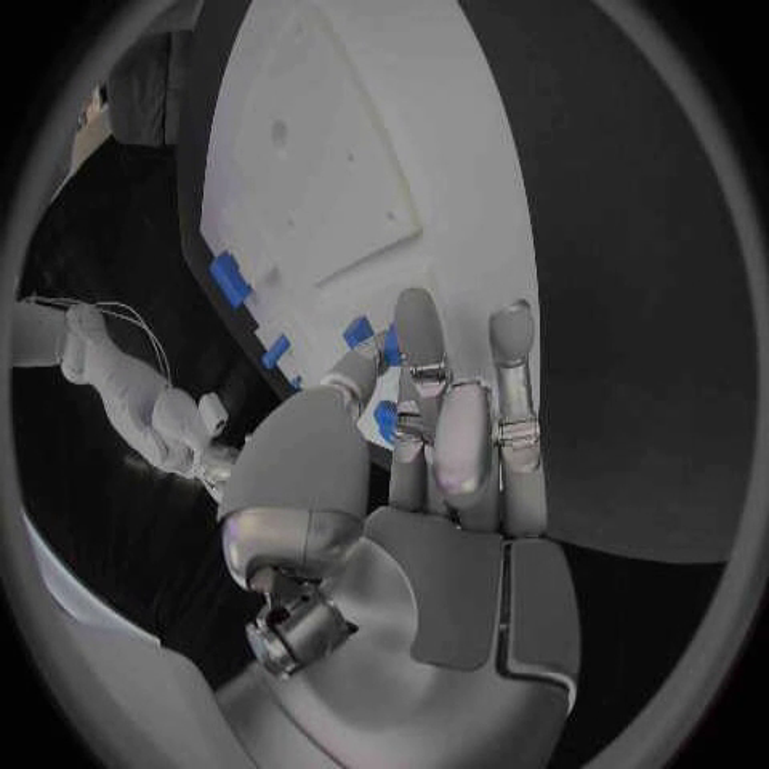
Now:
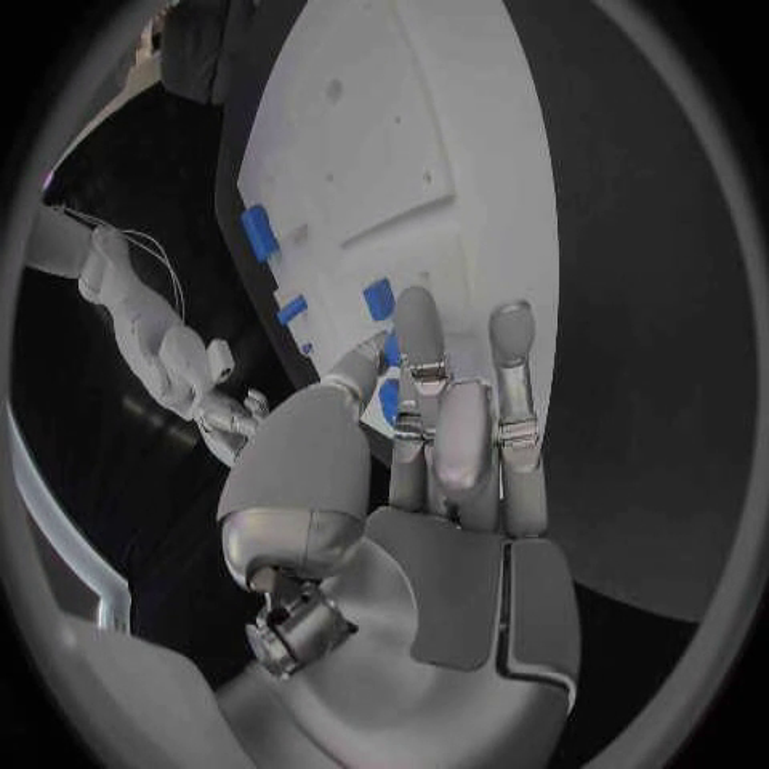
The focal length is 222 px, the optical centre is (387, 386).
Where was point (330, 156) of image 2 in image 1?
[288, 201]
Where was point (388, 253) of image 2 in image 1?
[363, 292]
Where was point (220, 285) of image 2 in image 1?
[201, 327]
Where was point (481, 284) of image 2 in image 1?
[460, 311]
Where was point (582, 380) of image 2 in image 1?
[570, 382]
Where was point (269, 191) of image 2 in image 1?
[233, 239]
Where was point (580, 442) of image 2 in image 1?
[574, 434]
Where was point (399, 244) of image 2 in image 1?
[372, 282]
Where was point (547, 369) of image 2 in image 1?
[534, 379]
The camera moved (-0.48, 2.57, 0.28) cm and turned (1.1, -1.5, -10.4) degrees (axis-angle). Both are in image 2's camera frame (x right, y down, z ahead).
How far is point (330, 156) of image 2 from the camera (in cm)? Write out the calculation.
In image 1: (288, 201)
Lens distortion: too large to triangulate
Depth by eye ~ 13.4 cm
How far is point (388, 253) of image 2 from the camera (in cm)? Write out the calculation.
In image 1: (363, 292)
Lens distortion: too large to triangulate
Depth by eye ~ 15.8 cm
